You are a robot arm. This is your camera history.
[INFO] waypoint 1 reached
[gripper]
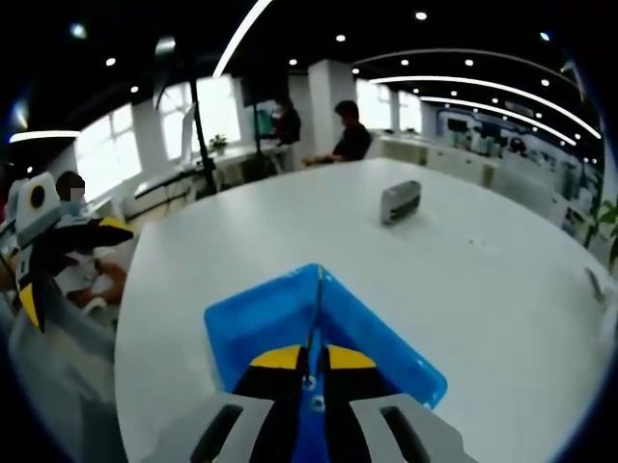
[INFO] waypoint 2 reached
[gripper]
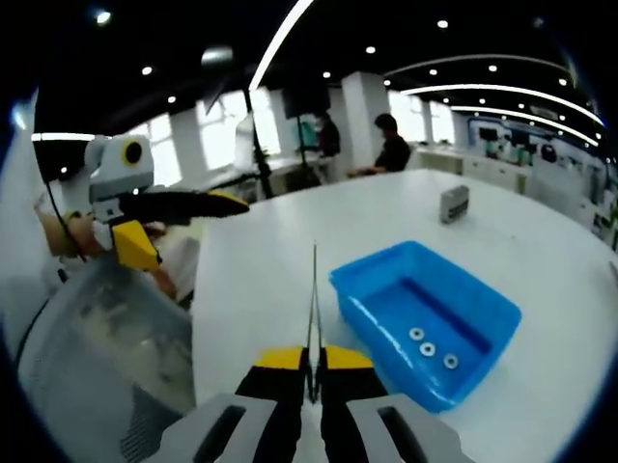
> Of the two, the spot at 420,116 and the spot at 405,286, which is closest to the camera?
The spot at 405,286
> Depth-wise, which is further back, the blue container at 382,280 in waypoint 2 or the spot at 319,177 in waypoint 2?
The spot at 319,177 in waypoint 2
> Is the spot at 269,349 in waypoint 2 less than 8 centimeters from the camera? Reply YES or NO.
NO
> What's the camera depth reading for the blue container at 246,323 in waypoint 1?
19 centimeters
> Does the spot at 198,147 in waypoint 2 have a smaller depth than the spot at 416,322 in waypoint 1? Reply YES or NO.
NO
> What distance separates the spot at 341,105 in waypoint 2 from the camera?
380 centimeters
